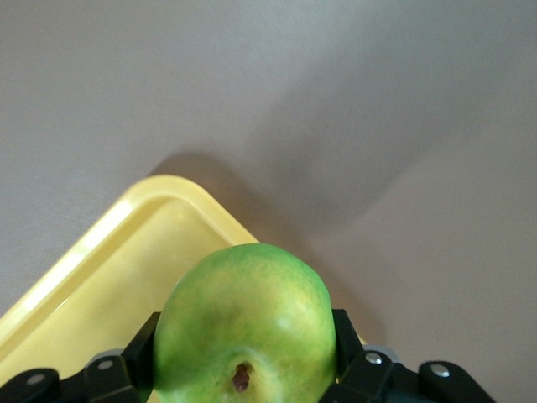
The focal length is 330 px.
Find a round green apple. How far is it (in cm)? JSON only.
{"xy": [246, 332], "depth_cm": 11.5}
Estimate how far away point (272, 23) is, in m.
0.21
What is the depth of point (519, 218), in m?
0.27
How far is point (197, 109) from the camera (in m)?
0.23
